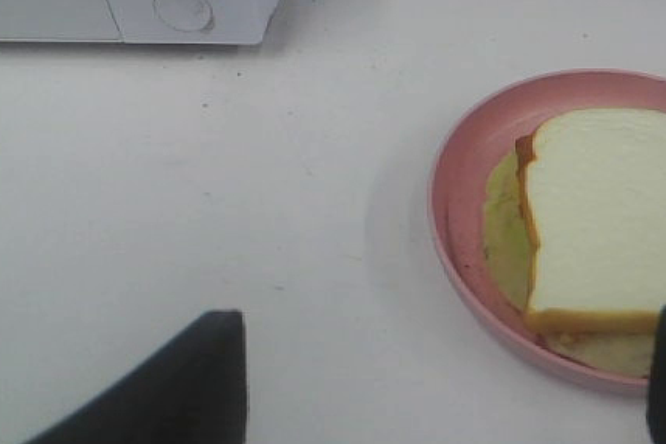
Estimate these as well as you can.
Prompt: Give me the depth of the pink plate near 458,185.
Response: 17.6 in

Prompt: How far is the sandwich near 635,218 displaced sideways from the gripper fingers?
Response: 3.8 in to the right

Prompt: how far left or right do the fingers have to go to be in line with the pink plate near 458,185
Response: 0.5 in to the right

